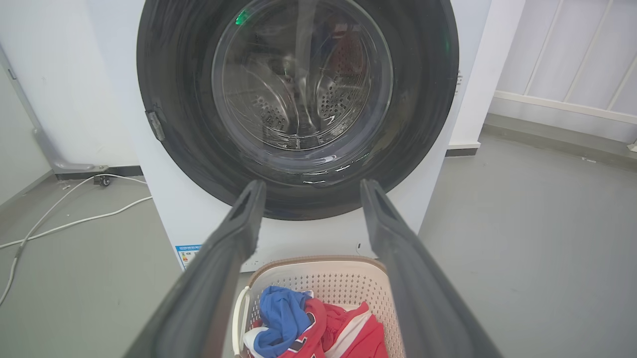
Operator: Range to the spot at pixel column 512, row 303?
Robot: Roughly 0.596 m.
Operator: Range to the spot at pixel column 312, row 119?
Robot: Roughly 0.487 m.
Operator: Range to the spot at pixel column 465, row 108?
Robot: Roughly 1.123 m.
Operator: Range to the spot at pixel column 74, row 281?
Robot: Roughly 0.631 m.
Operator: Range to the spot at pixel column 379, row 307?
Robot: Roughly 0.525 m.
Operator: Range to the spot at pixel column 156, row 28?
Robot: Roughly 0.316 m.
